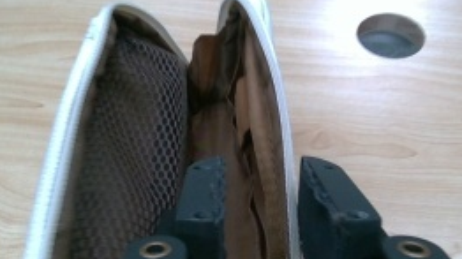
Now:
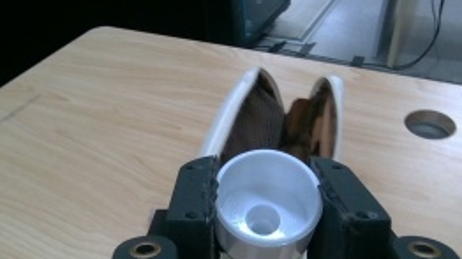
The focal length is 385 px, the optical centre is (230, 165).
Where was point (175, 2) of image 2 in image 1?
out of view
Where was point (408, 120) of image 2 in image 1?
[359, 34]
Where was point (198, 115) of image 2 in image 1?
[64, 77]
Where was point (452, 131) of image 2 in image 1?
[419, 40]
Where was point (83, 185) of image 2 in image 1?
out of view
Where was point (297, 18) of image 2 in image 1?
out of view
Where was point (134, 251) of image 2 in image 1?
on the gripper
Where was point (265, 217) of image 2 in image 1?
out of view
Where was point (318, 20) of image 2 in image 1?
out of view
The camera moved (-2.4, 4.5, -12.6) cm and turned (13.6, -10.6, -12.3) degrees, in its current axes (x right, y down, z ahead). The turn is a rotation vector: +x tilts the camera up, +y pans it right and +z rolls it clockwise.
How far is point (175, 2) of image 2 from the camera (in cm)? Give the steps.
Same point in image 1: out of view, so can't triangulate
Depth: about 137.7 cm
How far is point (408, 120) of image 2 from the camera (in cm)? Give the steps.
Same point in image 1: (359, 34)
Lens distortion: small
Corrected for the turn = (359, 34) rotated by (-13.6, 10.6, 12.3) degrees = (453, 162)
Disparity in x = 453 - 408 = 45 px
Pixels from centre = 453 - 230 = 223 px
Depth = (focal length * move right - pixels from centre * move ahead) / disparity = (385 * (-2.4) - 223 * (-12.6)) / 45 = (-924 - (-2809.8)) / 45 = 1885.8 / 45 = 41.9 cm
